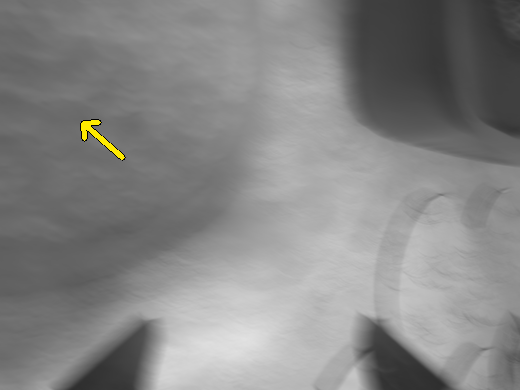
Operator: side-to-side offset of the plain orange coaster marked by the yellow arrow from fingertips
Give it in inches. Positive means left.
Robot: 2.8
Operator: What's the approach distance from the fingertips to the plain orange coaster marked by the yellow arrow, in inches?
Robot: 1.2
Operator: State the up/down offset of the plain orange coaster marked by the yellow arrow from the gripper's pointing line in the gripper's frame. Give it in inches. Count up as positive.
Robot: 2.7
